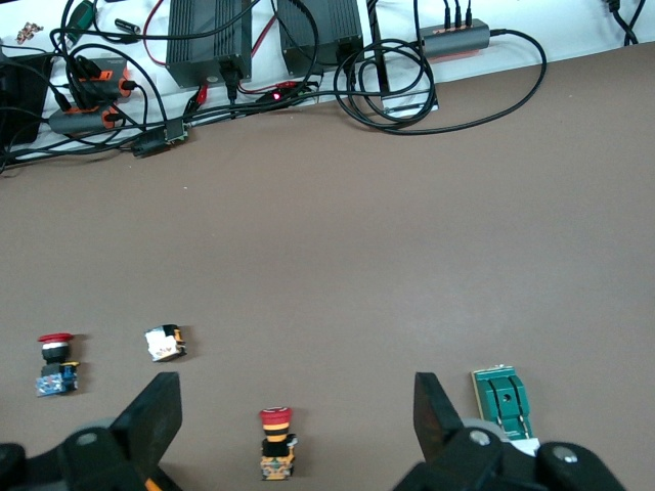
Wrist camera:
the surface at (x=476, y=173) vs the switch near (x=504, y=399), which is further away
surface at (x=476, y=173)
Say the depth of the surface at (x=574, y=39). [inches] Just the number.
22.7
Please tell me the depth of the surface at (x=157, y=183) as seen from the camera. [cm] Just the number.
60.2
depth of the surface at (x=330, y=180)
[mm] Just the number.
564
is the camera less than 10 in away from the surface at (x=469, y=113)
No.
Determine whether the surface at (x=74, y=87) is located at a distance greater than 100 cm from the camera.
No.
